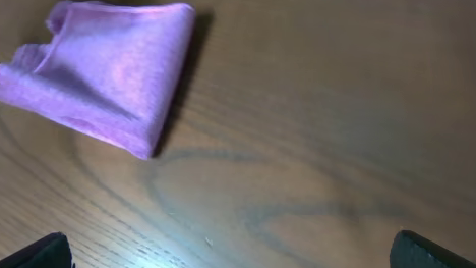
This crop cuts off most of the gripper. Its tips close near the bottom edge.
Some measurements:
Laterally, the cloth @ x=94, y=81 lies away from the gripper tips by 5 in to the left.
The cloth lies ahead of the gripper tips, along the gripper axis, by 8 in.
